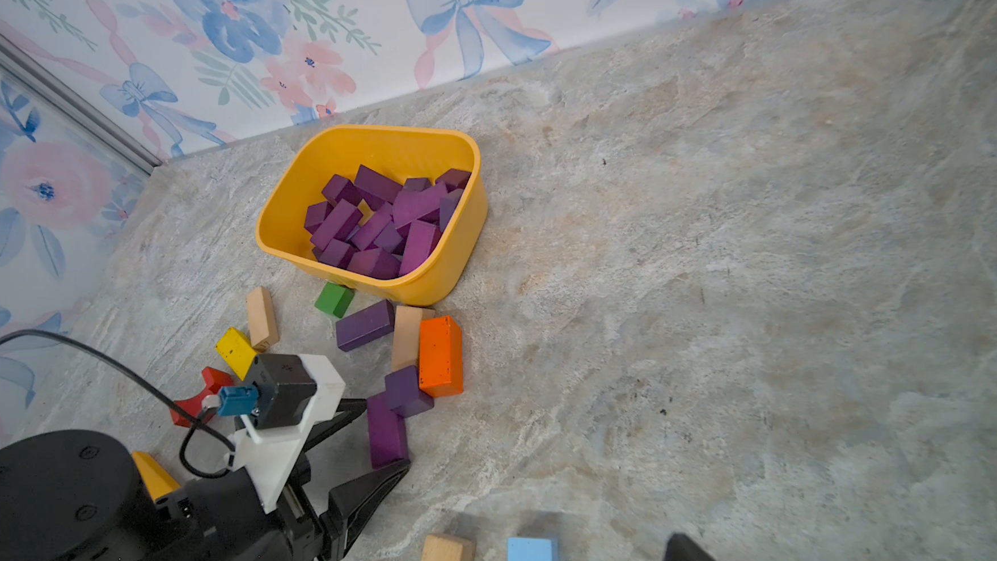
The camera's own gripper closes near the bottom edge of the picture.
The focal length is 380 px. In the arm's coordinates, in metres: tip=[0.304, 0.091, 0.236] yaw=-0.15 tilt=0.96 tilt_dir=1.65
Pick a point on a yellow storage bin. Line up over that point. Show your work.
Yellow storage bin: pixel (404, 153)
Going straight down, the gripper lands at: (579, 546)
Gap right in the picture ≈ -0.150 m
Gap up in the picture ≈ 0.368 m
Picture right, in the arm's axes = (cos(yaw), sin(yaw)) = (cos(-0.15), sin(-0.15)) = (0.989, -0.149)
Picture up, in the arm's axes = (-sin(yaw), cos(yaw)) = (0.149, 0.989)
Move = gap right × picture right + gap up × picture up = -0.150 × (0.989, -0.149) + 0.368 × (0.149, 0.989) = (-0.094, 0.386) m
Target = tip + move = (0.304, 0.091) + (-0.094, 0.386) = (0.210, 0.477) m
Length of the move = √((-0.094)² + 0.386²) = 0.397 m
Lined up before moving (within 0.02 m)? 0.397 ≥ 0.02, so no
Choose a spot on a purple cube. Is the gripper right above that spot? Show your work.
Purple cube: pixel (370, 323)
Going straight down, the gripper lands at: (579, 546)
Gap right in the picture ≈ -0.192 m
Gap up in the picture ≈ 0.191 m
Picture right, in the arm's axes = (cos(yaw), sin(yaw)) = (cos(-0.15), sin(-0.15)) = (0.989, -0.149)
Picture up, in the arm's axes = (-sin(yaw), cos(yaw)) = (0.149, 0.989)
Move = gap right × picture right + gap up × picture up = -0.192 × (0.989, -0.149) + 0.191 × (0.149, 0.989) = (-0.161, 0.218) m
Target = tip + move = (0.304, 0.091) + (-0.161, 0.218) = (0.143, 0.309) m
Length of the move = √((-0.161)² + 0.218²) = 0.271 m
Lined up (within 0.02 m)? 0.271 ≥ 0.02, so no
